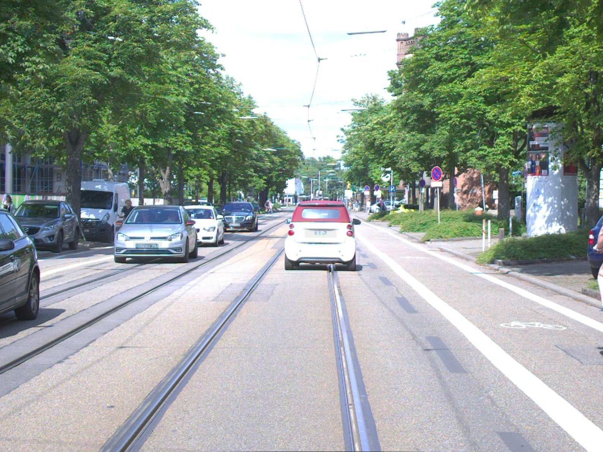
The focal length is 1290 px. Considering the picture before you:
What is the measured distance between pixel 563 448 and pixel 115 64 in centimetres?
3789

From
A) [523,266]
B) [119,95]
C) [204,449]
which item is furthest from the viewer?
[119,95]

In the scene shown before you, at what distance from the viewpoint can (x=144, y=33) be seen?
44.0 metres

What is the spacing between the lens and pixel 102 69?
43.6 metres

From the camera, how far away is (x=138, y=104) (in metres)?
50.7

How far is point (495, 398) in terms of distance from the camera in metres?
10.2

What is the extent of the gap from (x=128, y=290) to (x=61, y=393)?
37.7 feet

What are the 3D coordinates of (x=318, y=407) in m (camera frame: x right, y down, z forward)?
(0.13, 1.33, 9.51)

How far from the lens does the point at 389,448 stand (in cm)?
803

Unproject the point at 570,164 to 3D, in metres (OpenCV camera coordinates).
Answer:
(8.02, -1.84, 38.43)

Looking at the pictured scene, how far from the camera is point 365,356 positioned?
12768mm

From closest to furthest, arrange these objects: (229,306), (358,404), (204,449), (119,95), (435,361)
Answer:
1. (204,449)
2. (358,404)
3. (435,361)
4. (229,306)
5. (119,95)

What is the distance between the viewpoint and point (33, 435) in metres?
8.33

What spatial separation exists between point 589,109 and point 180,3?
15715 mm

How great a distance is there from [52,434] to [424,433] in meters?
2.43

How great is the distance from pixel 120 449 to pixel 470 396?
10.9 feet

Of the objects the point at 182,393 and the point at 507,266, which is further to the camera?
the point at 507,266

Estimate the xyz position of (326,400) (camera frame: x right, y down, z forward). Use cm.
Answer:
(20, 132, 986)

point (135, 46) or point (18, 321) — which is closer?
point (18, 321)

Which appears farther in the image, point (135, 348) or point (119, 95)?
point (119, 95)

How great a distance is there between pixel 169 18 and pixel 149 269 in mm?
18652

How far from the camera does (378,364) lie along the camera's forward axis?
40.1 feet

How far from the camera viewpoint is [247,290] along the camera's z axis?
21731 millimetres
